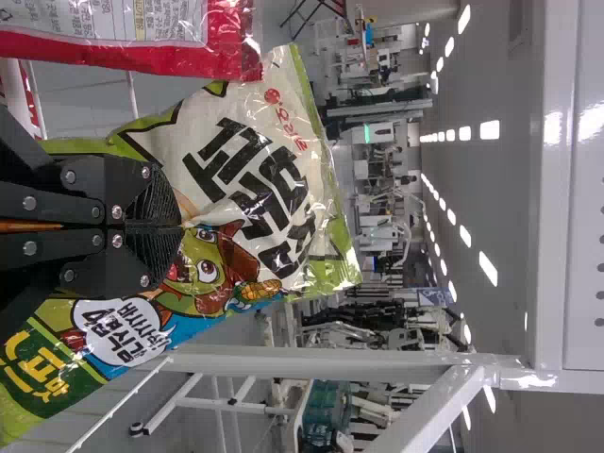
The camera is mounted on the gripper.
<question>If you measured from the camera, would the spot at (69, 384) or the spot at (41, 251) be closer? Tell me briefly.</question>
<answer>Pretty sure it's the spot at (41, 251).</answer>
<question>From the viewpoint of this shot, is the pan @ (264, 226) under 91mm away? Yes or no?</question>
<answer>I don't see any pan in this image.</answer>
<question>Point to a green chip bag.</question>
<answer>(255, 170)</answer>
